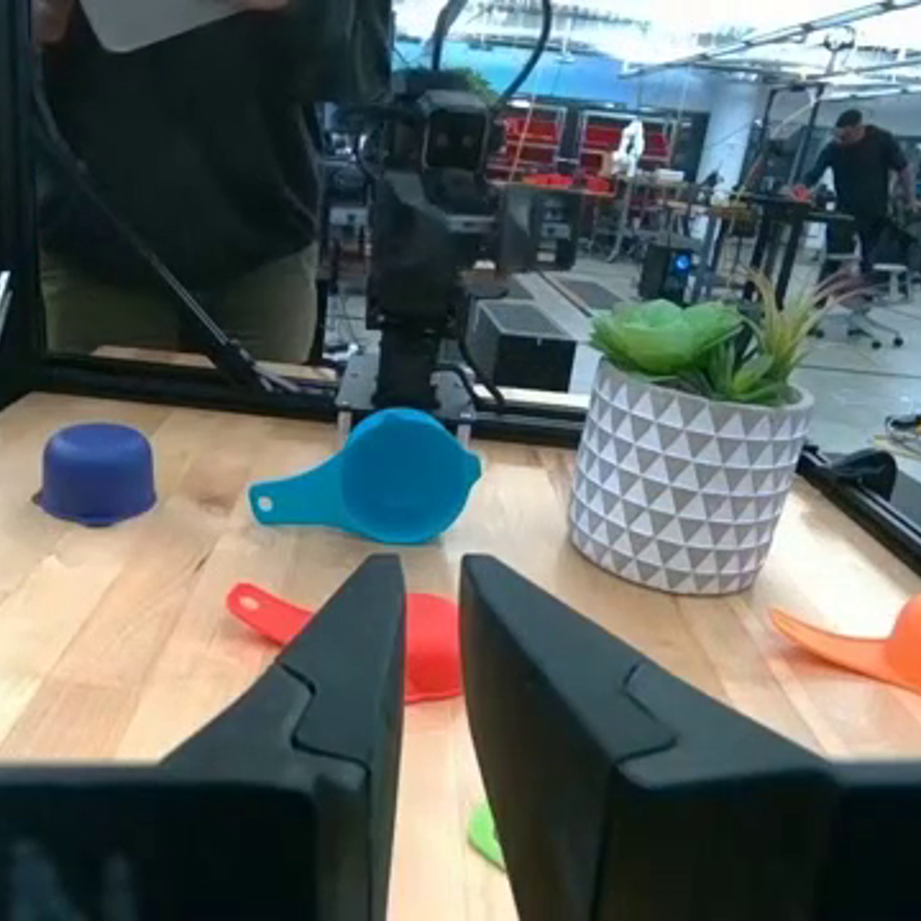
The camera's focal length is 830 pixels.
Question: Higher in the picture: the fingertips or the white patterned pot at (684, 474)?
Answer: The white patterned pot at (684, 474) is higher in the picture.

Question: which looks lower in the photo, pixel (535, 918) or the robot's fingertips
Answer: In the photo, pixel (535, 918) appears lower than the robot's fingertips.

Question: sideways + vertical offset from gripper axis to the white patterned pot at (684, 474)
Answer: Go 0.176 meters to the right and 0.124 meters down.

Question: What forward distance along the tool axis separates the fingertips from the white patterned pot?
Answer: About 0.359 meters, forward only.

